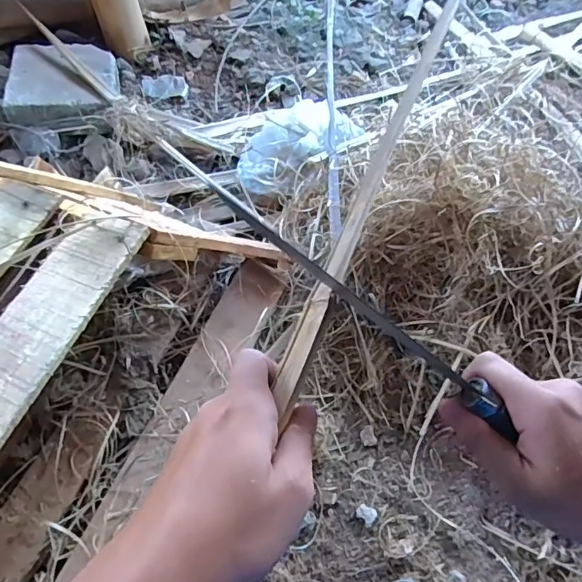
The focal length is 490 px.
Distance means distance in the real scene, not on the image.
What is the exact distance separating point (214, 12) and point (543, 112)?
815 millimetres

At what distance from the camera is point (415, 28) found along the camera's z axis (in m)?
1.261

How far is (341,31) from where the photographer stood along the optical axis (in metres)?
1.207

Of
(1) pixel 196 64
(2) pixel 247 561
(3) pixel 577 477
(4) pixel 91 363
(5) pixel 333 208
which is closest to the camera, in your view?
(2) pixel 247 561

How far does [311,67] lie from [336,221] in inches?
21.65

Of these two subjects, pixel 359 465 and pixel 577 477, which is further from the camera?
pixel 359 465

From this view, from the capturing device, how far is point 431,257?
780 millimetres

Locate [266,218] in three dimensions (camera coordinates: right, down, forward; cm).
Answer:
(-4.3, -12.4, 84.4)

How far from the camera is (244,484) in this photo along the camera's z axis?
0.209m

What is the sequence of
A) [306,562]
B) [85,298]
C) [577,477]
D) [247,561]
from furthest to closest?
1. [306,562]
2. [85,298]
3. [577,477]
4. [247,561]

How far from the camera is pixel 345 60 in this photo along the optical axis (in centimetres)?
115.8

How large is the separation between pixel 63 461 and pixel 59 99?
0.676 metres

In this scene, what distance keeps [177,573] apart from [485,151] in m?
0.704

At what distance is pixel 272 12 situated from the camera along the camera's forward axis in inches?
49.75

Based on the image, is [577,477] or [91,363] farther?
[91,363]

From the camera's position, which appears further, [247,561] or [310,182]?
[310,182]

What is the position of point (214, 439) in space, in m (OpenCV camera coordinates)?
(-0.035, 0.068, 0.226)

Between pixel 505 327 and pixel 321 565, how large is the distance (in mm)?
410

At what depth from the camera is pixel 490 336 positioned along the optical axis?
0.705 m

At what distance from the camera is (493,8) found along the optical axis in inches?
50.31

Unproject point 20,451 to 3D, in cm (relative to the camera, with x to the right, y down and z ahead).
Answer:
(-35.9, 21.3, 65.6)

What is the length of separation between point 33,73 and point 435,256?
0.847 m

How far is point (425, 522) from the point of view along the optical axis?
0.661 metres
